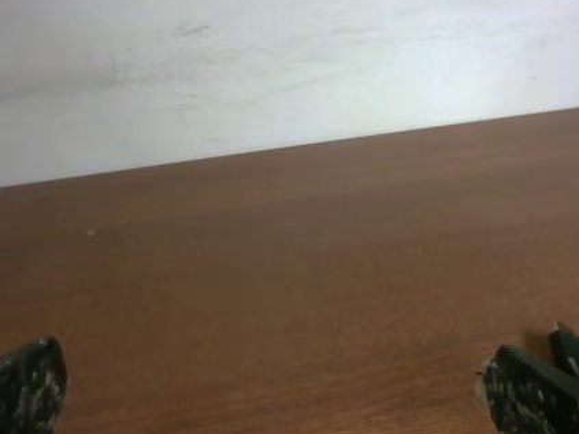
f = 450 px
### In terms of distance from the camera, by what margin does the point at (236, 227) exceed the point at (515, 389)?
About 377 mm

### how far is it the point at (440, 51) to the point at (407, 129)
About 111 mm

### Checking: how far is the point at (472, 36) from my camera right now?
About 575 mm

